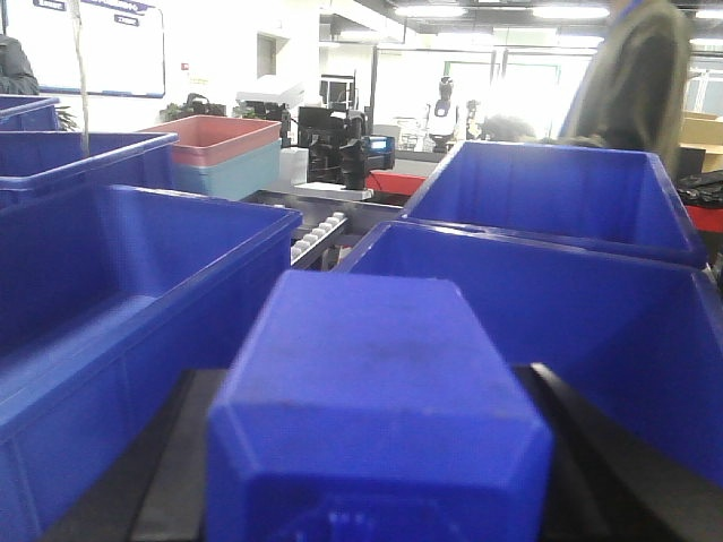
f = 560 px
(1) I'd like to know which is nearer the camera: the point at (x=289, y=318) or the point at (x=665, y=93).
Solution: the point at (x=289, y=318)
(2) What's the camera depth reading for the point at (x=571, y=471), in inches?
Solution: 3.4 in or so.
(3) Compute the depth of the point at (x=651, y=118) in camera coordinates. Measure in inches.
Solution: About 45.2 in.
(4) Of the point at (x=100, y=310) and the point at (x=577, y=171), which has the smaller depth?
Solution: Looks like the point at (x=100, y=310).
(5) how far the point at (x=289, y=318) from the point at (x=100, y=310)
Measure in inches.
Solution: I'd say 31.5 in.
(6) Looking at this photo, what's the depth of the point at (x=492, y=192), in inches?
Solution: Close to 43.5 in.
